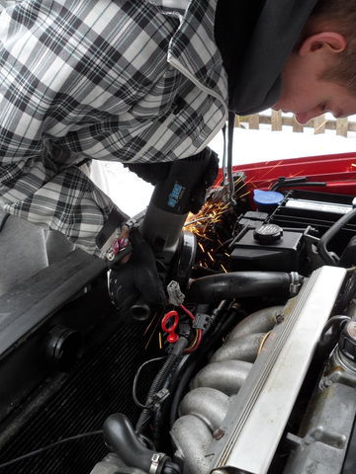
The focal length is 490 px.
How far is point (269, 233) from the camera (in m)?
0.909
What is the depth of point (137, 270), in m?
0.810
